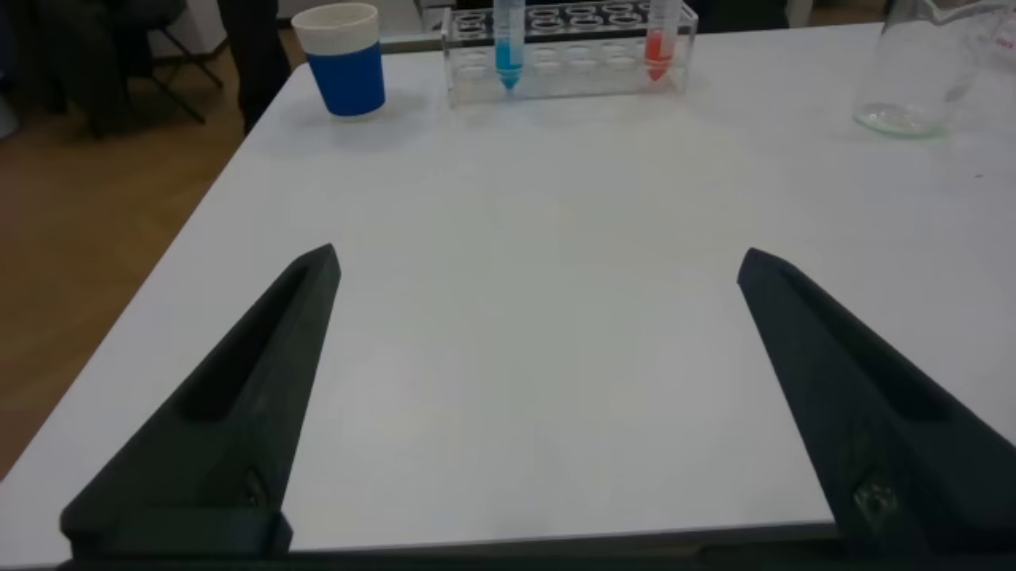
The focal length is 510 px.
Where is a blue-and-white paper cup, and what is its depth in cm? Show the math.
Pixel: (337, 29)
Edge pixels: (310, 63), (380, 57)
Span in pixels = √((380 - 310)² + (63 - 57)²) = 70 px
Physical span ≈ 6.3 cm
Distance = focal length × physical span / span in pixels = 510 × 6.3 / 70 = 45.9 cm
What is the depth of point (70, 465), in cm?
24.8
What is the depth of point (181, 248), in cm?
37.2
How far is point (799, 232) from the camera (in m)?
0.35
